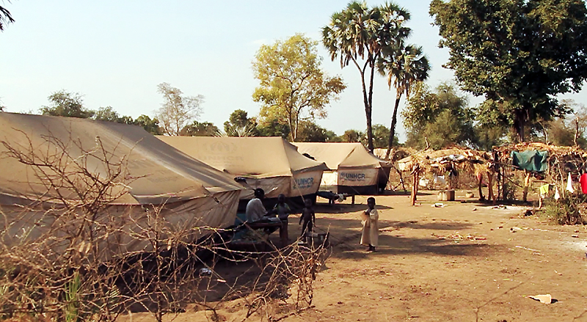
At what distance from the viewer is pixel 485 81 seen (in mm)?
28828

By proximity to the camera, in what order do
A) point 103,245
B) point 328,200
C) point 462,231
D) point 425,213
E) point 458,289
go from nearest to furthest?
point 103,245 < point 458,289 < point 462,231 < point 425,213 < point 328,200

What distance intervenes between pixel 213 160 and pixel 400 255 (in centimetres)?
831

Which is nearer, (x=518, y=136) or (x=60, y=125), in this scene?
(x=60, y=125)

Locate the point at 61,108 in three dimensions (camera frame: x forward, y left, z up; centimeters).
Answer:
(4328, 1830, 416)

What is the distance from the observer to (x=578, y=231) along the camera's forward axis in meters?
13.9

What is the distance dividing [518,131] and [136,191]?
2733 centimetres

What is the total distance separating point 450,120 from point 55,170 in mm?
45720

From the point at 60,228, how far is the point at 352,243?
8.70m

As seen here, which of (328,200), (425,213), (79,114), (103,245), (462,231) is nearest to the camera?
(103,245)

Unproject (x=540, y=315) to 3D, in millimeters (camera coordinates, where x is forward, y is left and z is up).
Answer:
(6898, -3100, -1944)

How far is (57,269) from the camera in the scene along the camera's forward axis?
4.50 m

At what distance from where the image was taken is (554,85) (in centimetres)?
2820

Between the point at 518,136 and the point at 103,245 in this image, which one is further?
the point at 518,136

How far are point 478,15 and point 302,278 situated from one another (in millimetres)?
26197

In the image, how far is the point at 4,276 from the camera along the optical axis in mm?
3842

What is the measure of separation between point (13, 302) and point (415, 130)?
51.1 meters

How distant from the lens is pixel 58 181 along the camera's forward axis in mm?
7410

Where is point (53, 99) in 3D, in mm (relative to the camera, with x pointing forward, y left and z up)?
(44750, 19574, 5021)

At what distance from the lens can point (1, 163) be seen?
739cm

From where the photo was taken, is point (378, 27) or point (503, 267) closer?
point (503, 267)

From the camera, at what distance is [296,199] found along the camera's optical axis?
19062 millimetres

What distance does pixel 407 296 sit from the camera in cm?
779
